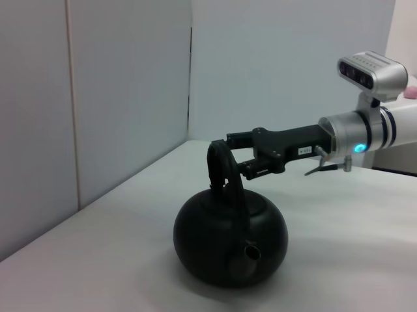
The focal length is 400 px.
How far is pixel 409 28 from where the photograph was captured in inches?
99.04

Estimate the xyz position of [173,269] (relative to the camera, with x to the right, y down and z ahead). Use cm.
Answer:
(-3.6, 13.5, 47.9)

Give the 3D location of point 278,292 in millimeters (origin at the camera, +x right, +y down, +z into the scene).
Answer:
(84, 153, 449)

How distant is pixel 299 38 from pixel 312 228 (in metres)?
0.412

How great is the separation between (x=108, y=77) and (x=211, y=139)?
378 millimetres

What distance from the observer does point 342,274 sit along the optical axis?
48.7 cm

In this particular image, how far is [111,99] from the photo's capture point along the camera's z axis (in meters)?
0.633

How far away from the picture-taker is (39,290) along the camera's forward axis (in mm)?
433

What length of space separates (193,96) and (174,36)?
0.524 feet

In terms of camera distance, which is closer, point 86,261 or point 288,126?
point 86,261

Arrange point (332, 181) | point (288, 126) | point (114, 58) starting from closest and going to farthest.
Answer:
1. point (114, 58)
2. point (332, 181)
3. point (288, 126)

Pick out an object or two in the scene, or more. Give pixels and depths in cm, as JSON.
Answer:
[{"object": "handle", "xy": [225, 170], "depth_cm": 41.7}]

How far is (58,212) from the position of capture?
1.849ft

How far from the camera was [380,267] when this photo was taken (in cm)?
50.5

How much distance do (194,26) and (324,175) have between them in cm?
42.0

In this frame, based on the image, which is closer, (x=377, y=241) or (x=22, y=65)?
(x=22, y=65)

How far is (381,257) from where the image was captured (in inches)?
20.70

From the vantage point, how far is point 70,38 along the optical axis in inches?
20.60
